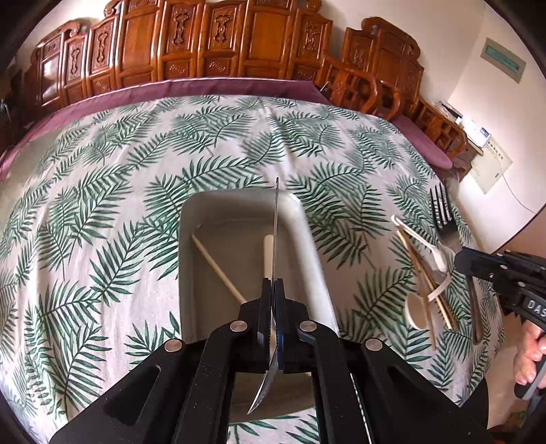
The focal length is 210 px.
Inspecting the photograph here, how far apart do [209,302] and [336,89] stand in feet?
3.40

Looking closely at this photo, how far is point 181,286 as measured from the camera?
0.15m

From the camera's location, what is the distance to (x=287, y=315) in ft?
0.29

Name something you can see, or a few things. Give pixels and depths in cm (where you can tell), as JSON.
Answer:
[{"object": "wooden chopstick", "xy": [218, 270], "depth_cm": 20.9}, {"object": "grey tray", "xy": [238, 198], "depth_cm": 22.0}, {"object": "pale handle", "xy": [267, 253], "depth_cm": 23.2}, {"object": "wooden spoon", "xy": [416, 311], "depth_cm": 21.6}, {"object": "thin metal utensil", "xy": [276, 219]}]

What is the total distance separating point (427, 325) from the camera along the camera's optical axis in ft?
0.72

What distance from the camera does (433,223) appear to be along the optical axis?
0.34 meters

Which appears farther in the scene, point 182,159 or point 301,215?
point 182,159

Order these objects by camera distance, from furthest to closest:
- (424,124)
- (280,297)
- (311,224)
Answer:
(424,124), (311,224), (280,297)

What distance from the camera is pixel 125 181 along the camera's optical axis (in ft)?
0.84

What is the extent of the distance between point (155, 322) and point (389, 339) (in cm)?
26.4

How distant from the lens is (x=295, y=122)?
427 mm

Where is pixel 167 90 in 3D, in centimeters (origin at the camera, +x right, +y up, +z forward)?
(-46.8, 62.8, 68.5)

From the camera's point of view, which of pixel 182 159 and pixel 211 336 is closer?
pixel 211 336

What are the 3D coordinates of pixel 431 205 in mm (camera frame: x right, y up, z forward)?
(364, 63, 377)

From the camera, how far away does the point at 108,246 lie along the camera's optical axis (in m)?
0.20

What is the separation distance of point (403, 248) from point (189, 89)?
961mm

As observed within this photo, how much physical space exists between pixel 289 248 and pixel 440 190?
497 millimetres

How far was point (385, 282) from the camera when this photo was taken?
24.6cm
